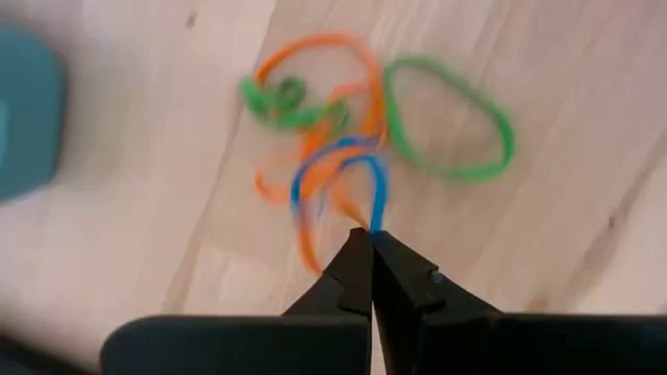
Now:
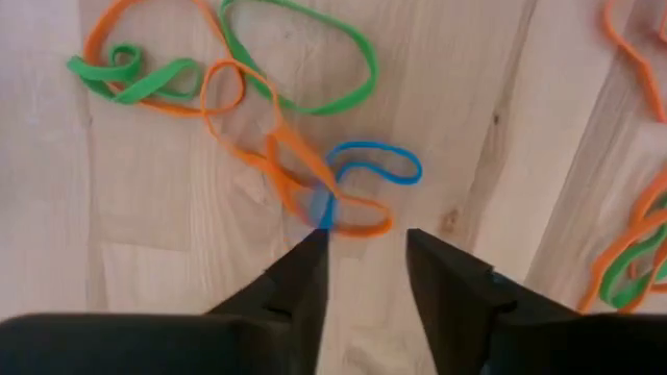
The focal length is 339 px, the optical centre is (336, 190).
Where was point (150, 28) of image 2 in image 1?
[317, 69]
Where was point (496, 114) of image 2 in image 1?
[613, 217]
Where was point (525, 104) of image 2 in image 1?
[645, 217]
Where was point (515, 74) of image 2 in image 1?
[642, 187]
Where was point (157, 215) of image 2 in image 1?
[262, 231]
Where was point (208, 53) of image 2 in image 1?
[360, 102]
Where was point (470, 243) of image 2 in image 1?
hidden
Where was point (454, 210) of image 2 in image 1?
[546, 299]
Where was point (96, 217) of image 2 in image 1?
[206, 218]
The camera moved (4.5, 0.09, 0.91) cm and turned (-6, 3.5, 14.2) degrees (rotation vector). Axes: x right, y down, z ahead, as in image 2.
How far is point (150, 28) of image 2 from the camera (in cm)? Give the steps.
Same point in image 1: (317, 69)
Lens distortion: small
With the camera's turn undone = (317, 69) rotated by (6, -3.5, -14.2) degrees = (260, 38)
Shift in x = 260 - 150 = 110 px
Pixels from centre = 260 - 336 = -76 px
Depth = (focal length * move right - pixels from centre * move ahead) / shift = (339 * 4.5 - (-76) * 0.91) / 110 = (1525.5 - (-69.16)) / 110 = 1594.66 / 110 = 14.5 cm
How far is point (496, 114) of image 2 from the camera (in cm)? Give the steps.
Same point in image 1: (613, 217)
Lens distortion: small
With the camera's turn undone = (613, 217) rotated by (6, -3.5, -14.2) degrees = (576, 118)
Shift in x = 576 - 496 = 80 px
Pixels from centre = 576 - 336 = 240 px
Depth = (focal length * move right - pixels from centre * move ahead) / shift = (339 * 4.5 - 240 * 0.91) / 80 = (1525.5 - 218.4) / 80 = 1307.1 / 80 = 16.3 cm
